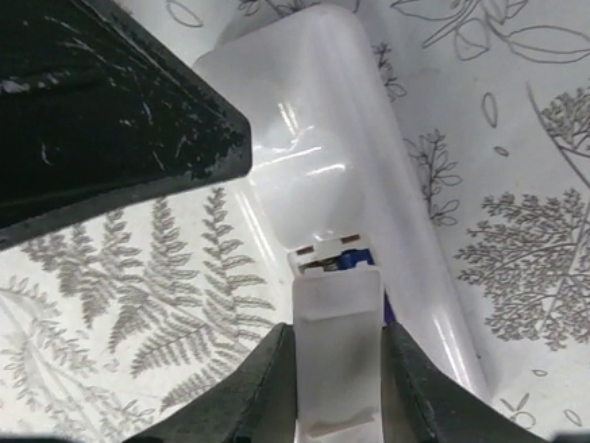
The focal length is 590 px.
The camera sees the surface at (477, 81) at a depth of 147 millimetres.
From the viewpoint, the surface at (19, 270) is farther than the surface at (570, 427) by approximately 54 millimetres.
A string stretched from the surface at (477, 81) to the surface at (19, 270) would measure 179 millimetres.
